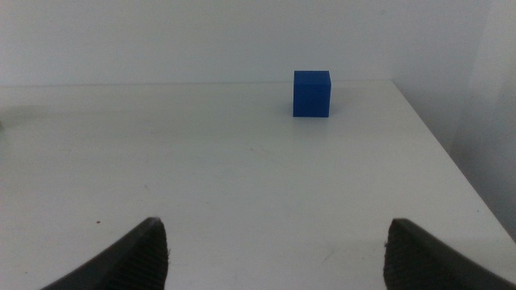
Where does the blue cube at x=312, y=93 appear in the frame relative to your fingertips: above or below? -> Above
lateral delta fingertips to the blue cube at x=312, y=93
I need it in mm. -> Right by 68 mm
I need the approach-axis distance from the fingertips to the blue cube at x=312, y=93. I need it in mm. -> 392 mm
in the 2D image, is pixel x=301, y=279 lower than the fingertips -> Yes
